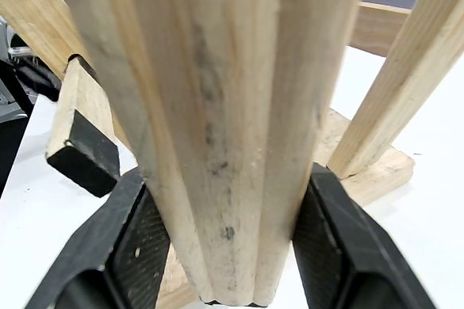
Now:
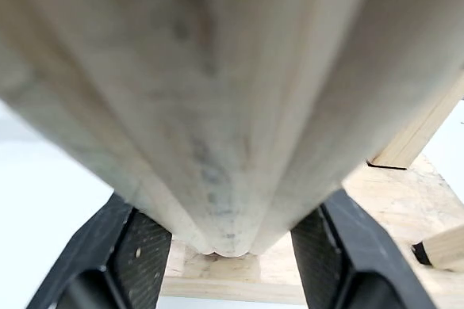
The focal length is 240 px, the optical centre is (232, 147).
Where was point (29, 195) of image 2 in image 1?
[75, 208]
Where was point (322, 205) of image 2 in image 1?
on the gripper
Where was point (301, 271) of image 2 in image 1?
on the gripper
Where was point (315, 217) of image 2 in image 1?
on the gripper
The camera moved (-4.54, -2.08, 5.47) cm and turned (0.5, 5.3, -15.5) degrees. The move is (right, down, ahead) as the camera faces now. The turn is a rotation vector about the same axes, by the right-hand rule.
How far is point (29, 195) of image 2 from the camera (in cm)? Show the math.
Same point in image 1: (75, 208)
Lens distortion: small
With the camera's turn undone = (75, 208) rotated by (-0.5, -5.3, 15.5) degrees = (29, 164)
Disparity in y = 164 - 195 = -31 px
Pixels from centre = 164 - 147 = 17 px
Depth = (focal length * move down - pixels from centre * move ahead) / disparity = (240 * (-2.08) - 17 * 5.47) / (-31) = (-499.2 - 92.99) / (-31) = -592.19 / (-31) = 19.1 cm
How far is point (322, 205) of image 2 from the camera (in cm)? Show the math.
Same point in image 1: it moves with the camera, so can't triangulate
Depth by eye ≈ 6.4 cm
